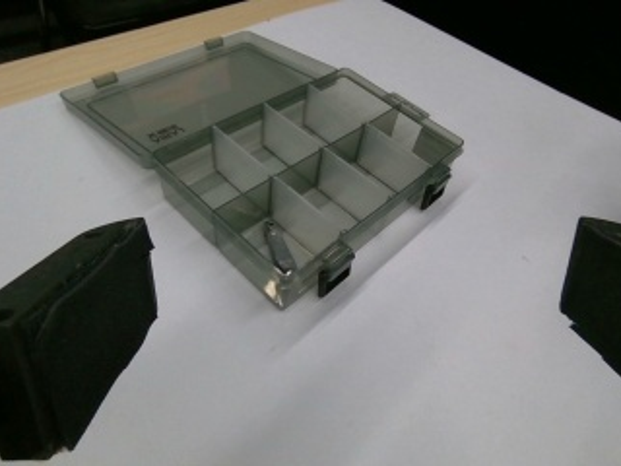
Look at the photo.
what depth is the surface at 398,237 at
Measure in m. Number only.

0.309

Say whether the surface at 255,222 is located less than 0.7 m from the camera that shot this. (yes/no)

yes

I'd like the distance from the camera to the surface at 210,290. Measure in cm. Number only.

26.4

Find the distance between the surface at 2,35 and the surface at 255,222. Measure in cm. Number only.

171.8

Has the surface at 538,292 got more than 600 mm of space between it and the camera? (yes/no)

no

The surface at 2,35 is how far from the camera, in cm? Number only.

150.2

